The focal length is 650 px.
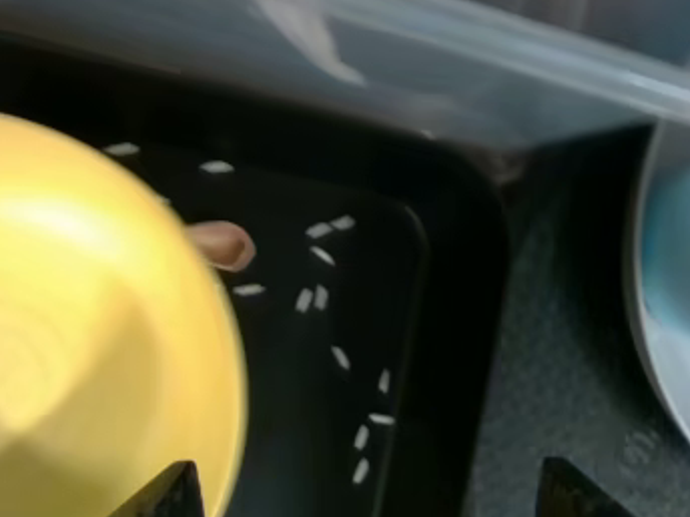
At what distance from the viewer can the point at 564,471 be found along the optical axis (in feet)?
0.28

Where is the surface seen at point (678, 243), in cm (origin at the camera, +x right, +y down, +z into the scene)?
(9.5, -0.4, 18.1)

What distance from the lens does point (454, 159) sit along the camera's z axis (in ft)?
0.53

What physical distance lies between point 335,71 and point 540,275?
10.3cm

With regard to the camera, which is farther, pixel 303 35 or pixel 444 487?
pixel 444 487

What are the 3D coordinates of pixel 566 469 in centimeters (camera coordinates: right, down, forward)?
(3.0, 2.8, 8.5)

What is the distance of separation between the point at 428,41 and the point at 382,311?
0.11m

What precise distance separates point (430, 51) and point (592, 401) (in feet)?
0.48

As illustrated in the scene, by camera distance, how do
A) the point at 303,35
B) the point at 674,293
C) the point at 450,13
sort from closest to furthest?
the point at 450,13 < the point at 303,35 < the point at 674,293

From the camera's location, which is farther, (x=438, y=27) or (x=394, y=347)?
(x=394, y=347)

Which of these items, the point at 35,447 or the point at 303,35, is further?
the point at 35,447

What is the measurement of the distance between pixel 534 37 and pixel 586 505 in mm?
66

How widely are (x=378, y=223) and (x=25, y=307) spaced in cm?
9.9

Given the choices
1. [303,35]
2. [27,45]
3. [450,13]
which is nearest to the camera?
[450,13]

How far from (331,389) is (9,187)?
10.1 centimetres

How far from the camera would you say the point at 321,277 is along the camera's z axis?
0.632 ft

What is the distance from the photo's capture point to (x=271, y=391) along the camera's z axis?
0.622 feet

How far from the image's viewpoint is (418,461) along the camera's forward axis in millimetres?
183

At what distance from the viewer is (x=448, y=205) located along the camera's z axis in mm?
182

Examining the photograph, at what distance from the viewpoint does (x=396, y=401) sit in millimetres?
196

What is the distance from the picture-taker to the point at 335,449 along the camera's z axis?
0.632 ft

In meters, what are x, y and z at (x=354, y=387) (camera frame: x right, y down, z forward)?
(0.003, 0.039, 0.194)

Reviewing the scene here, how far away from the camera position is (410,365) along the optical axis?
196mm
